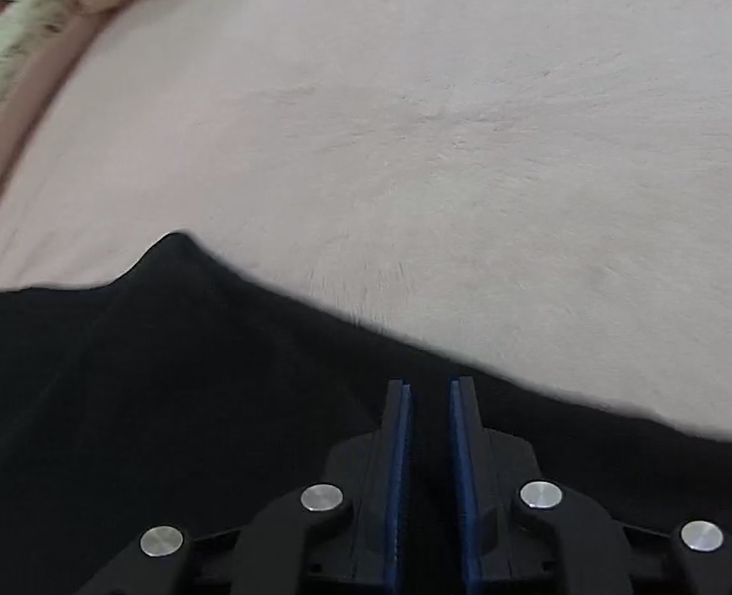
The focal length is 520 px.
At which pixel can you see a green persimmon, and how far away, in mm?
Not in this picture
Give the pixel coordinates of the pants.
161,433
